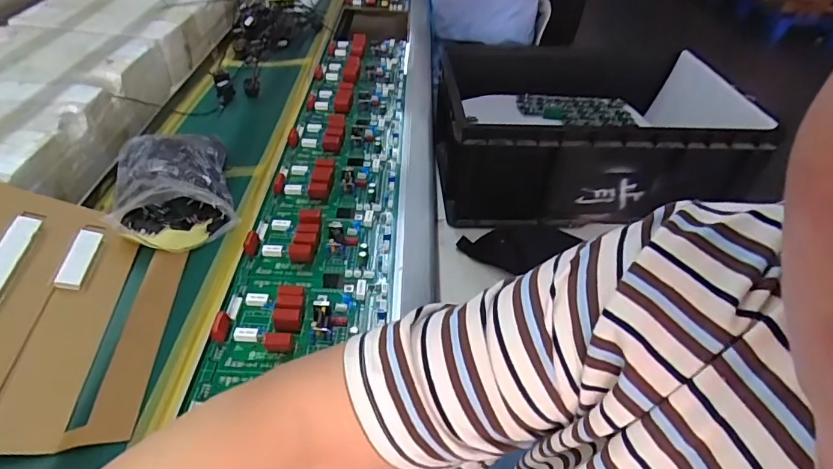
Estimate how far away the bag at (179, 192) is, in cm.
59.2
